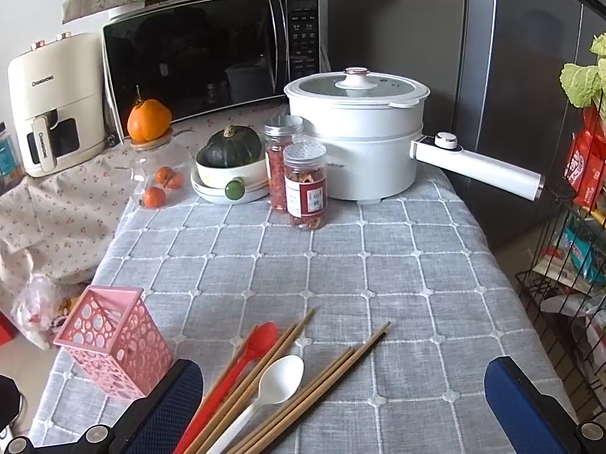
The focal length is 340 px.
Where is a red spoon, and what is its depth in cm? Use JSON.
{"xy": [262, 339], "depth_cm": 34.2}
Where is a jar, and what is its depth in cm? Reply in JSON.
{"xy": [305, 156], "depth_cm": 42.1}
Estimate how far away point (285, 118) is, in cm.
45.7
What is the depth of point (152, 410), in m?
0.07
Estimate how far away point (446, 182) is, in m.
0.61
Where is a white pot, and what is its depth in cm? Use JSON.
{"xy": [366, 117], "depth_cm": 43.4}
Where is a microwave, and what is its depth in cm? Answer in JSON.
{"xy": [198, 55], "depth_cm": 51.8}
